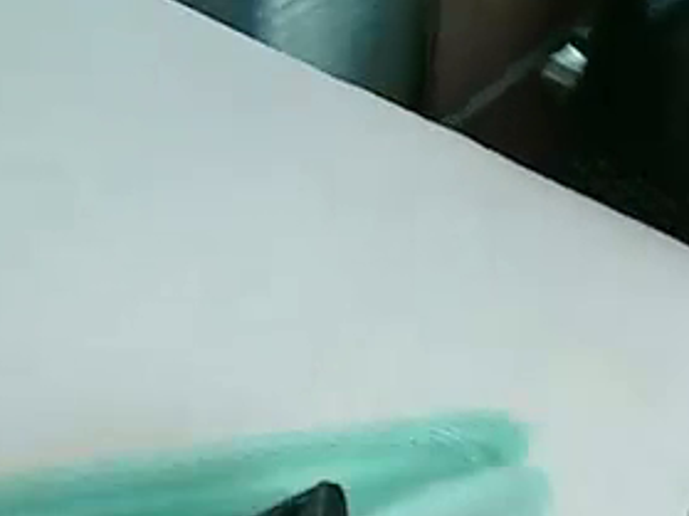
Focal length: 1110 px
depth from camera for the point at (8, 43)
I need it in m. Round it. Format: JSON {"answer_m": 0.61}
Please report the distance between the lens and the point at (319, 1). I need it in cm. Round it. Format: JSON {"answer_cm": 122}
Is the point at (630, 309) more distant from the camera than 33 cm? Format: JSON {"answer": true}
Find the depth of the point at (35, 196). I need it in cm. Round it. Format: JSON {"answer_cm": 52}
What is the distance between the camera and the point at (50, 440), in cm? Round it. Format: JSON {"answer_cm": 42}
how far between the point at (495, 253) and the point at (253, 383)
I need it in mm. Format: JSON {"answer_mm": 133}
